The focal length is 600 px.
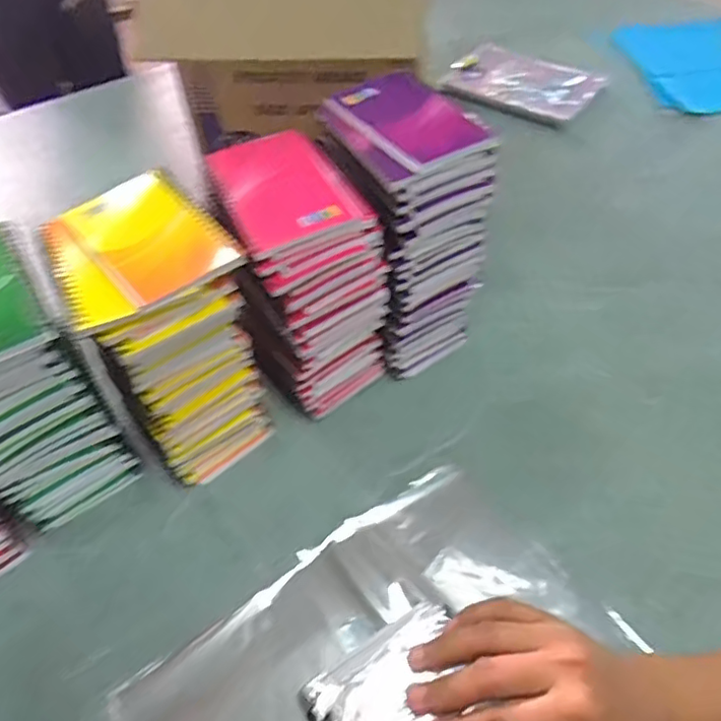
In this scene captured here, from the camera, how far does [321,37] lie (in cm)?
67.6

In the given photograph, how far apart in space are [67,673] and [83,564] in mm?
82

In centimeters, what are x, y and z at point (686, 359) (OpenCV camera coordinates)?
(33.7, -0.1, 61.8)

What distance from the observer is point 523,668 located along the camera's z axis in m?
0.29

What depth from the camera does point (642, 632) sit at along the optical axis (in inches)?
17.61

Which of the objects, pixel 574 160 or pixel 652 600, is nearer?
pixel 652 600

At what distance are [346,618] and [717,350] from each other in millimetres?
461

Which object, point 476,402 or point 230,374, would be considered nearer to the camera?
point 230,374

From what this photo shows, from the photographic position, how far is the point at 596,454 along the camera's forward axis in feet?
1.84

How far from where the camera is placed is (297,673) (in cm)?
44.5

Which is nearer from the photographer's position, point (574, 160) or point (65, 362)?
point (65, 362)

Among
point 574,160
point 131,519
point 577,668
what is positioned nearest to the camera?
point 577,668

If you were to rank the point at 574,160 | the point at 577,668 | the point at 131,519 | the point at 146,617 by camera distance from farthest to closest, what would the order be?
the point at 574,160
the point at 131,519
the point at 146,617
the point at 577,668

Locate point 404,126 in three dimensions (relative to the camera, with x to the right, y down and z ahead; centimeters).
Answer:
(3.7, -19.6, 50.2)

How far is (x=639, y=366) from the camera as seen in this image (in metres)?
0.62

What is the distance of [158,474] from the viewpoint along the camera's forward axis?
53.9 centimetres

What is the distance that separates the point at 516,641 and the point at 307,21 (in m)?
0.65

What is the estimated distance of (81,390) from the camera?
441 millimetres

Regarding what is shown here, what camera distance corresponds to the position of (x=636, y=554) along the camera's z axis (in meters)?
0.50

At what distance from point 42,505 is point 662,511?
532mm

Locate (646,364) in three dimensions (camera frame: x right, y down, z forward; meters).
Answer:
(0.295, 0.004, 0.617)

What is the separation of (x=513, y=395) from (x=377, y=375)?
137mm

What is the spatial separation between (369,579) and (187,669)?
148 mm
